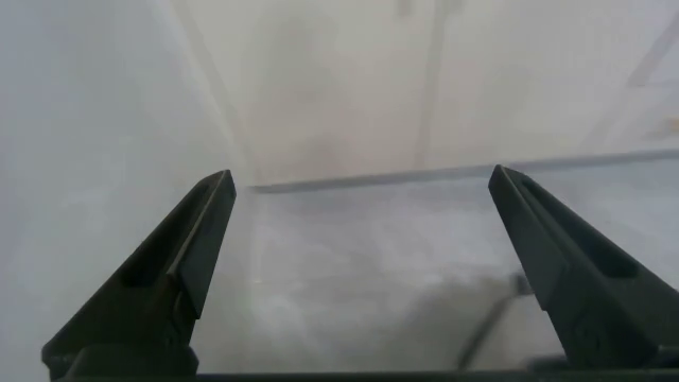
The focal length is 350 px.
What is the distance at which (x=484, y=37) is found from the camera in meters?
0.553

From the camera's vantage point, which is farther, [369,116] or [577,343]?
[369,116]

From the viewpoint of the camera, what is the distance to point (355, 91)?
0.621 metres

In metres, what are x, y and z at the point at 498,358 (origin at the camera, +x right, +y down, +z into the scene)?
(0.324, 0.330, 0.693)

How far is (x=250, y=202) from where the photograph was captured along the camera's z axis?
874 mm

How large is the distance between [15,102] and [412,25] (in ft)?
1.607

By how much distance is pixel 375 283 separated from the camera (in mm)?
801

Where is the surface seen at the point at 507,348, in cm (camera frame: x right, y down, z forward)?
(34.8, 31.4, 70.2)

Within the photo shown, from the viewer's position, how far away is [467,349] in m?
0.708

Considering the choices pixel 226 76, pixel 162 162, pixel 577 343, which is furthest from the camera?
pixel 226 76

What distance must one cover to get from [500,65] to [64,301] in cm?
68.8

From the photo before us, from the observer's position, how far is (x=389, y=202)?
90.5 centimetres

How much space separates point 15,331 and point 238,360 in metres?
0.470

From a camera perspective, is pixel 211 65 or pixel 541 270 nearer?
pixel 541 270

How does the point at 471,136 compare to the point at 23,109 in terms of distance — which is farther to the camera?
the point at 471,136

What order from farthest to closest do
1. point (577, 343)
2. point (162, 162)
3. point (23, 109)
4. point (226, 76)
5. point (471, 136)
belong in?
point (471, 136) → point (226, 76) → point (162, 162) → point (23, 109) → point (577, 343)

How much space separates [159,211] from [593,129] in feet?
2.871

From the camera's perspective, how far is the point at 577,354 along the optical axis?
0.086m

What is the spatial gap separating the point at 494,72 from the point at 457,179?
14.16 inches

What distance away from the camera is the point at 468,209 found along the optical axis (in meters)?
0.878

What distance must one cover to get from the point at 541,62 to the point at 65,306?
75.2cm

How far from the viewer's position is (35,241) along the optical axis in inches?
11.40

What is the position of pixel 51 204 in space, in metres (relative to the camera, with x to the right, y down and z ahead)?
(-0.258, 0.008, 0.306)
